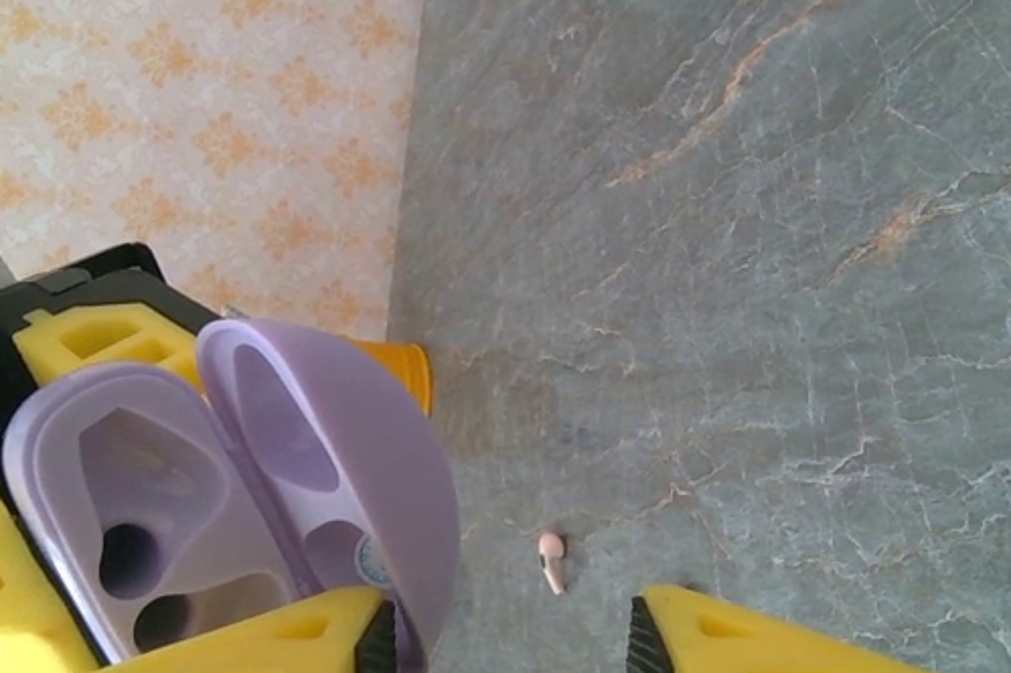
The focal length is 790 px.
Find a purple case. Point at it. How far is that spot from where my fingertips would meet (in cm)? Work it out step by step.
Where the fingertips would meet: pixel (513, 621), depth ~ 9.3 cm
Purple case: pixel (185, 517), depth ~ 8.9 cm
Forward = object depth - fingertip depth = 8.9 - 9.3 = -0.4 cm
Right of the fingertips ~ -3.7 cm
Down from the fingertips ~ -1.3 cm
Total distance = sqrt(forward**2 + right**2 + down**2) = sqrt((-0.4)**2 + (-3.7)**2 + (-1.3)**2) = 3.9 cm
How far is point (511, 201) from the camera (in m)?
0.537
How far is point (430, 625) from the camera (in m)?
0.090
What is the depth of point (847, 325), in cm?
28.3
